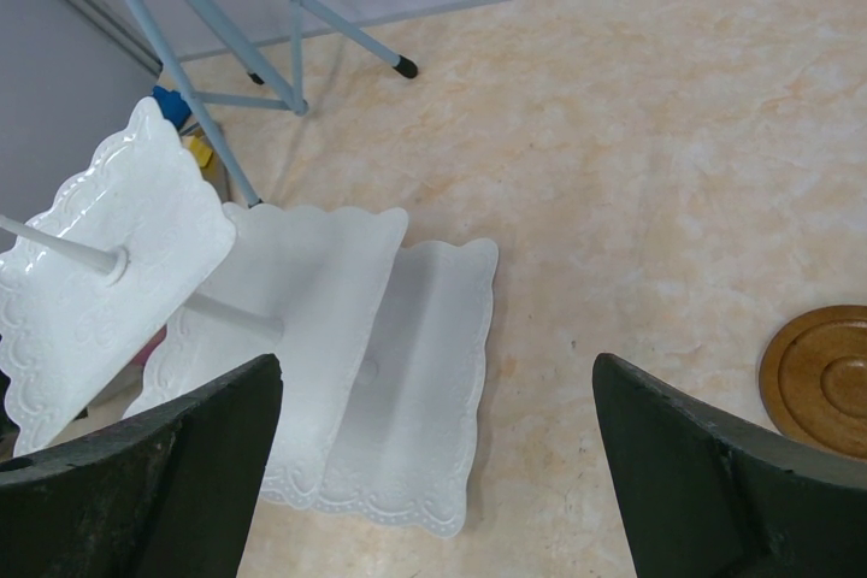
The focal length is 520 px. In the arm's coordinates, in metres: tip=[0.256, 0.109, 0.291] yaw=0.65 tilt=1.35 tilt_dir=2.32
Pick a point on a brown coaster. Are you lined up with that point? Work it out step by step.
Brown coaster: pixel (860, 372)
Spot straight below the gripper: (588, 478)
Gap right in the image ≈ 0.183 m
Gap up in the image ≈ 0.056 m
Image right, in the arm's axes = (cos(yaw), sin(yaw)) = (cos(0.65), sin(0.65)) = (0.796, 0.605)
Image up, in the arm's axes = (-sin(yaw), cos(yaw)) = (-0.605, 0.796)
Move = gap right × image right + gap up × image up = 0.183 × (0.796, 0.605) + 0.056 × (-0.605, 0.796) = (0.112, 0.155) m
Target = tip + move = (0.256, 0.109) + (0.112, 0.155) = (0.368, 0.264) m
Distance to move = √(0.112² + 0.155²) = 0.191 m
Lined up (within 0.02 m)? 0.191 ≥ 0.02, so no
